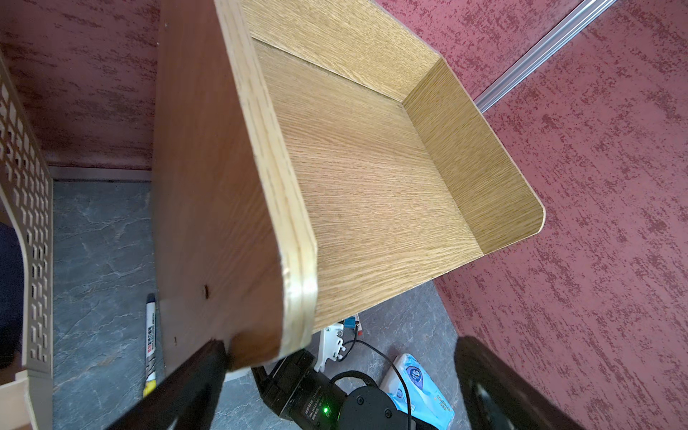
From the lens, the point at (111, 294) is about 33 cm away.
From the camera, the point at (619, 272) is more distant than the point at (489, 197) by 21 cm.
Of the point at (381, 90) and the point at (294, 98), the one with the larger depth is the point at (381, 90).
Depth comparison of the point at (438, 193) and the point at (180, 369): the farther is the point at (438, 193).
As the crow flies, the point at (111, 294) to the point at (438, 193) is 46 cm.
